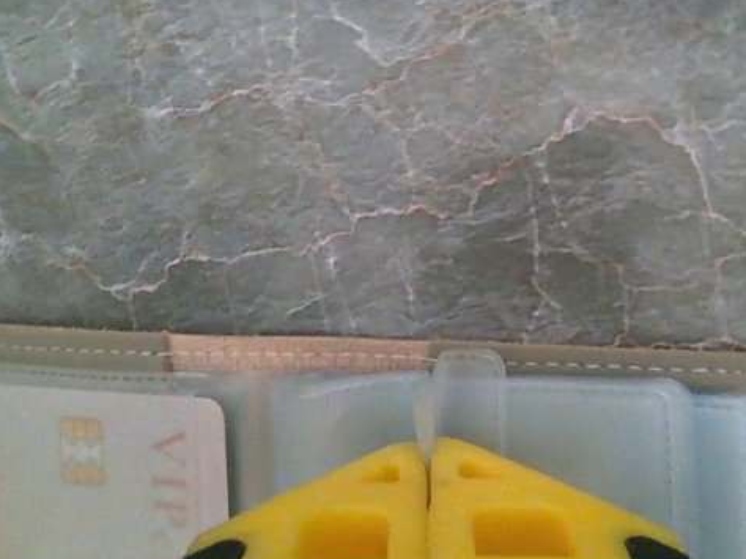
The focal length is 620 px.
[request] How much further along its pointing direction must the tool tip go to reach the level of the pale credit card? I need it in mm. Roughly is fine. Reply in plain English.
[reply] To be level with the pale credit card, the gripper must still advance 7 mm.
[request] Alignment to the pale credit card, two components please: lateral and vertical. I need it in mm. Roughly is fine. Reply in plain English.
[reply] To aim the arm at the pale credit card, jog it 59 mm left and 12 mm down.
